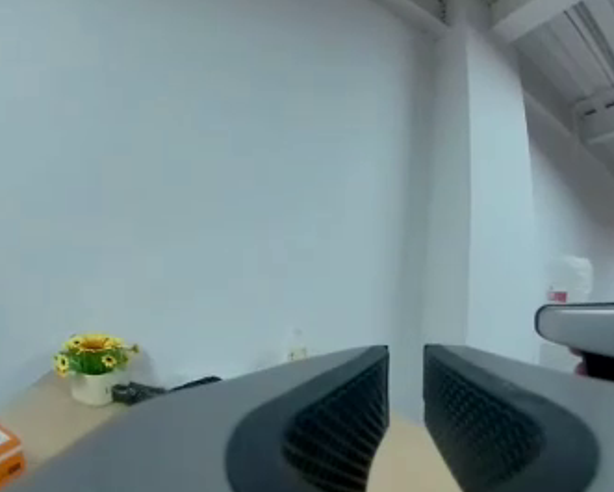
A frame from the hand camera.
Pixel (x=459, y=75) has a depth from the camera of 109.4 cm.
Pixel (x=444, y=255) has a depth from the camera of 107.2 cm.
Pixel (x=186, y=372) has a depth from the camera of 85.9 cm.
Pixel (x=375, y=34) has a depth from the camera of 114.2 cm.
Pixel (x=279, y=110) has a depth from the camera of 99.5 cm.
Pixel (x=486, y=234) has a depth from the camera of 97.9 cm.
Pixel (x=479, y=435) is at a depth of 7.1 cm.
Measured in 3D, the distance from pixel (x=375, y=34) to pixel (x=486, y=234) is 112.3 cm.
